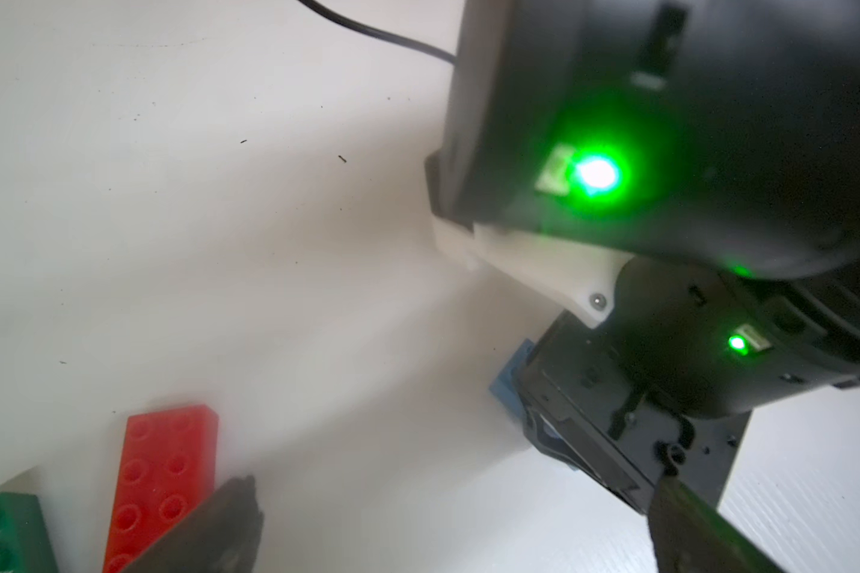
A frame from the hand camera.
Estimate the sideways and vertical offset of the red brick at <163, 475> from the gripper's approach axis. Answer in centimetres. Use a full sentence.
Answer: In the tool frame, pointing the fingers straight at the red brick at <163, 475> calls for a shift of 12.4 centimetres left and 6.2 centimetres down.
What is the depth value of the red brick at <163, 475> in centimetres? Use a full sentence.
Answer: The red brick at <163, 475> lies at roughly 17.1 centimetres from the camera.
